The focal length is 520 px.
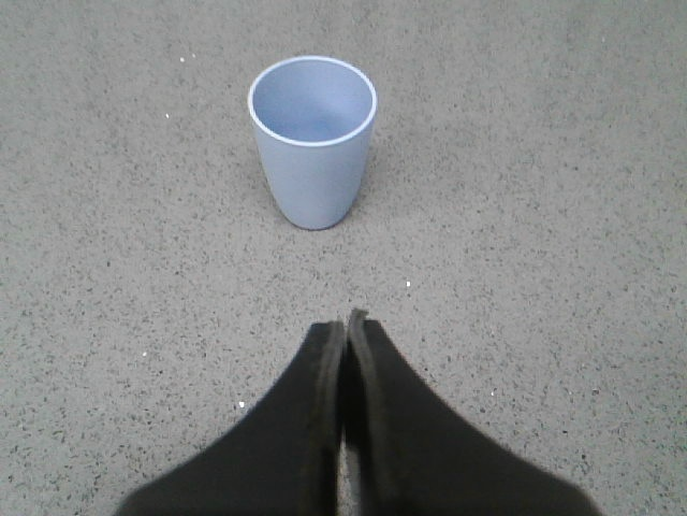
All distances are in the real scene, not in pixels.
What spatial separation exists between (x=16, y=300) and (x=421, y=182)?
0.981 ft

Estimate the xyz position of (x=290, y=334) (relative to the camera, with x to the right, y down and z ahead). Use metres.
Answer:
(-0.035, 0.066, 0.344)

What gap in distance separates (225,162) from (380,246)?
14.5cm

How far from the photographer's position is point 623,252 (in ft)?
1.270

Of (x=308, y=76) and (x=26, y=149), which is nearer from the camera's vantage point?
(x=308, y=76)

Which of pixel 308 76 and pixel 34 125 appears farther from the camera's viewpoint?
pixel 34 125

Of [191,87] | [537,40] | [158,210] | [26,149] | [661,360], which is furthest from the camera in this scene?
[537,40]

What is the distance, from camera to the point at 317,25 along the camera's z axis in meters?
0.532

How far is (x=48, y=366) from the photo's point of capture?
32.8 centimetres

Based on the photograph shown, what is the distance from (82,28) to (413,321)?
1.416 feet

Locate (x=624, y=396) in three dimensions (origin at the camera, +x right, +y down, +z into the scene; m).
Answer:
(0.173, 0.100, 0.328)

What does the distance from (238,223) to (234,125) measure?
0.103 meters

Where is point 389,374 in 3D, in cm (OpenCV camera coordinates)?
(0.8, 2.5, 9.2)

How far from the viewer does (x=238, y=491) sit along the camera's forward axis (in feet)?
0.198

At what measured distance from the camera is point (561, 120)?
1.517 ft

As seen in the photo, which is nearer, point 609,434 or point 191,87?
point 609,434

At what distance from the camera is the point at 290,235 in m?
0.387

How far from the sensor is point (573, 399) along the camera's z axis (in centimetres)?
32.6

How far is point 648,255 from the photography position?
0.386 metres

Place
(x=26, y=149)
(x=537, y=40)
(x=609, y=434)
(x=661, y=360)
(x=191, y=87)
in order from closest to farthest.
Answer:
(x=609, y=434) → (x=661, y=360) → (x=26, y=149) → (x=191, y=87) → (x=537, y=40)

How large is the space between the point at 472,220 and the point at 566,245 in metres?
0.069

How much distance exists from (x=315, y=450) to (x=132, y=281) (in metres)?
0.324

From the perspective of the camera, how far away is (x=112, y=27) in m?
0.521
